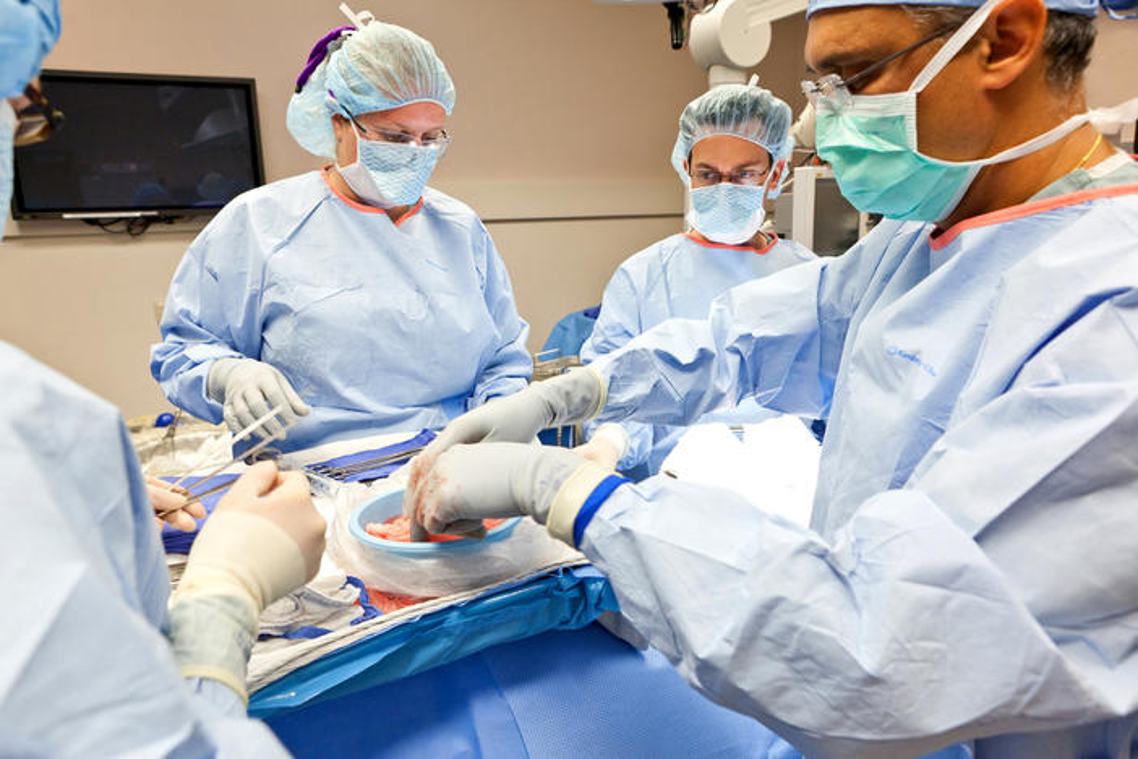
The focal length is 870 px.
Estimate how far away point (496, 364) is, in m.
1.749
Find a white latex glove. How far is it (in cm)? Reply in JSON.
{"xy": [243, 571], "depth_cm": 79.3}
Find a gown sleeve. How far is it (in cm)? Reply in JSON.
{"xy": [211, 310], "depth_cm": 155.0}
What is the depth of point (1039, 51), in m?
0.915
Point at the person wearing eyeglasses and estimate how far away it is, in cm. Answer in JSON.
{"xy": [349, 268], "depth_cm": 156.4}
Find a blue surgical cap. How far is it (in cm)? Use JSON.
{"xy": [367, 81], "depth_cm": 151.4}
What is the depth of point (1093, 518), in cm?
74.7
